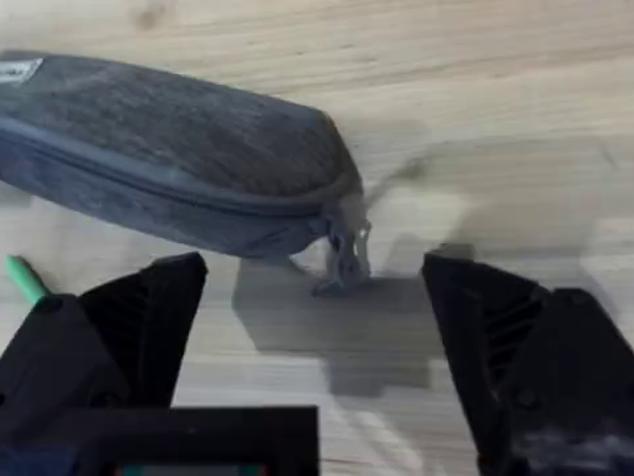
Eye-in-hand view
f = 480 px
Input: If I'm looking through this camera, how far away is the spot at (x=464, y=189) in m? Just the number.
Output: 0.237
Input: Need depth of the spot at (x=45, y=23) from the camera. [m] Just the number.
Output: 0.290
Input: The spot at (x=363, y=183) and the spot at (x=215, y=107): which is further from the camera?
Output: spot at (x=363, y=183)
